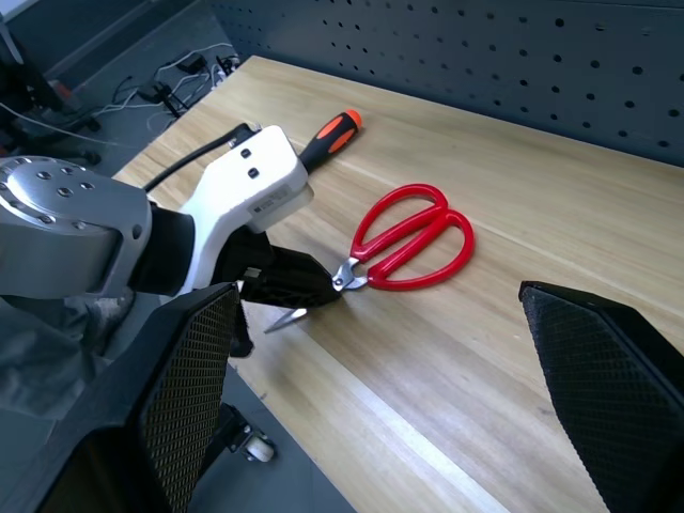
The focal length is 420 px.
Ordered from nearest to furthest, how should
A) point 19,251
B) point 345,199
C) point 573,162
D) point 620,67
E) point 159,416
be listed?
point 159,416
point 19,251
point 620,67
point 573,162
point 345,199

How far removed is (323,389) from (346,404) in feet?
0.064

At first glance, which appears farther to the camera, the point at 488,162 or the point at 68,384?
the point at 68,384

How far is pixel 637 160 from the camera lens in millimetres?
285

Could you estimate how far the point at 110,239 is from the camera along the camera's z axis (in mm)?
191

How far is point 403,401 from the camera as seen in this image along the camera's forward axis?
0.252 metres

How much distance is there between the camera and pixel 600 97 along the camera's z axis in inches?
10.94

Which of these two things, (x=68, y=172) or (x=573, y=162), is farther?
(x=573, y=162)

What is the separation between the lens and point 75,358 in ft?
3.534

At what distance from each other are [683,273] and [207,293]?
0.878 feet

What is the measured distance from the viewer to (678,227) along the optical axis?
0.824 feet

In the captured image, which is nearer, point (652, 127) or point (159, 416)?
point (159, 416)

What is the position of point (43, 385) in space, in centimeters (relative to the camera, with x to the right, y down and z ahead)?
(-69.7, 30.6, 98.9)

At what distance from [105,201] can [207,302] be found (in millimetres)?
140

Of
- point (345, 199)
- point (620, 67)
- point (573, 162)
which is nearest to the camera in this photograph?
point (620, 67)

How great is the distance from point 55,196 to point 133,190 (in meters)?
0.037

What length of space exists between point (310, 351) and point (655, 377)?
245 mm

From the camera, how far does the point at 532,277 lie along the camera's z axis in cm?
26.6

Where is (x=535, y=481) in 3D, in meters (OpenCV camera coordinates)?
(0.099, 0.112, 0.207)

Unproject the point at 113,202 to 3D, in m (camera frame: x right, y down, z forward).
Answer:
(-0.105, -0.025, 0.197)

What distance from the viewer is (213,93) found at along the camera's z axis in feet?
1.802

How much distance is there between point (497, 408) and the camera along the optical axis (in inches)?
9.09
